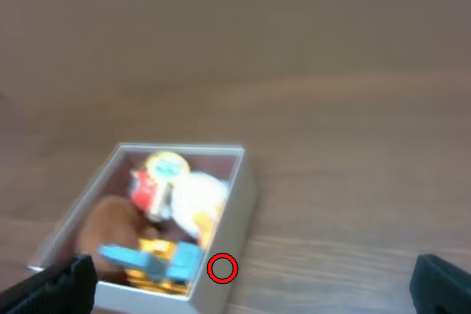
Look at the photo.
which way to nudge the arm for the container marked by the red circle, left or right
left
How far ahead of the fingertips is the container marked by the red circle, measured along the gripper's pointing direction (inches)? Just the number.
8.0
